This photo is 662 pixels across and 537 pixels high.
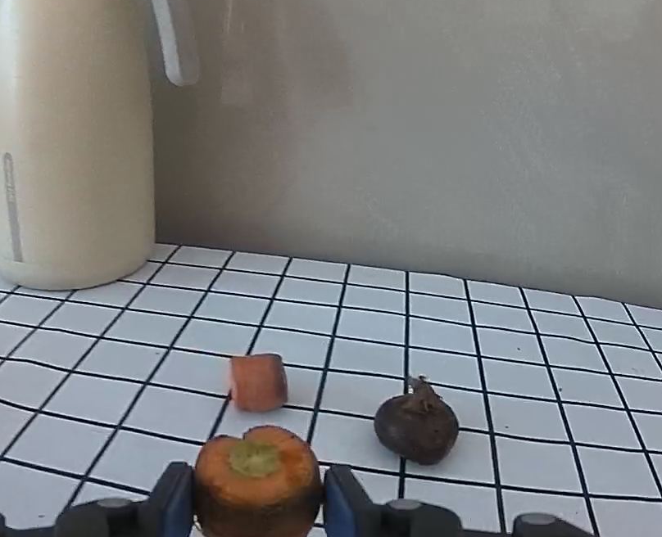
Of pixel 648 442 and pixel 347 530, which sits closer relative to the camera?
pixel 347 530

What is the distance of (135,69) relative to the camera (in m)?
0.394

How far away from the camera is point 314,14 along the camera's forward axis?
17.91 inches

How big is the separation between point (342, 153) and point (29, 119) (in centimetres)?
24.4

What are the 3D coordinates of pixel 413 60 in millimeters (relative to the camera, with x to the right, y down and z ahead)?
(67, -164, 459)

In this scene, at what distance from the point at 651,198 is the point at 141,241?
0.420 meters

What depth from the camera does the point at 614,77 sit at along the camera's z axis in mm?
441

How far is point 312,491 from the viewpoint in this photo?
132mm

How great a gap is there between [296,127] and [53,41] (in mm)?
207

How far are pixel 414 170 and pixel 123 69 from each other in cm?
23.9

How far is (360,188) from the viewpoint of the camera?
1.646ft

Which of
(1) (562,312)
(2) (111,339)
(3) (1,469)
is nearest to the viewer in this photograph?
(3) (1,469)

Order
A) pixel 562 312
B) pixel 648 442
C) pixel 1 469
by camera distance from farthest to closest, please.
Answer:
1. pixel 562 312
2. pixel 648 442
3. pixel 1 469

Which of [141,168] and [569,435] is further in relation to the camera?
[141,168]

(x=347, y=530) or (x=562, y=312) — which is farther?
(x=562, y=312)

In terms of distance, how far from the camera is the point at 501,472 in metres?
0.281

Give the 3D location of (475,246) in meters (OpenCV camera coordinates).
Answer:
(0.122, -0.020, 0.507)

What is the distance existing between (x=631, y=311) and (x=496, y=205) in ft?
0.476

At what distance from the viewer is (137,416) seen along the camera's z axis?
296 mm

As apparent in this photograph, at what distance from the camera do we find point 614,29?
42.7 cm

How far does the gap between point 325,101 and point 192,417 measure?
0.933 ft

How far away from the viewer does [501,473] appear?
0.920ft

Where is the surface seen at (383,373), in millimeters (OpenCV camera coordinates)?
(31, 61, 354)
